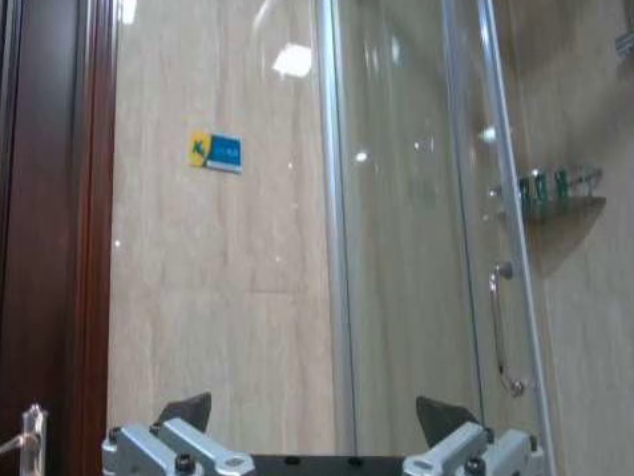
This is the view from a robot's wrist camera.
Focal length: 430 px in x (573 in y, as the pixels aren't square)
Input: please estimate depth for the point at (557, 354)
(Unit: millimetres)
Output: approx. 1454 millimetres
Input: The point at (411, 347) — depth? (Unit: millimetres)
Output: approx. 875 millimetres
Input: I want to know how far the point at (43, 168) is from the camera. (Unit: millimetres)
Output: approx. 883 millimetres
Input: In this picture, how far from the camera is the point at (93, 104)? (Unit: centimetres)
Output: approx. 85.8 centimetres
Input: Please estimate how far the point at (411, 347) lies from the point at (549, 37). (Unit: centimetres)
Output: approx. 117.6 centimetres
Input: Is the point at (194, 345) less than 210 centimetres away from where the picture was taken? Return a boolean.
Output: true
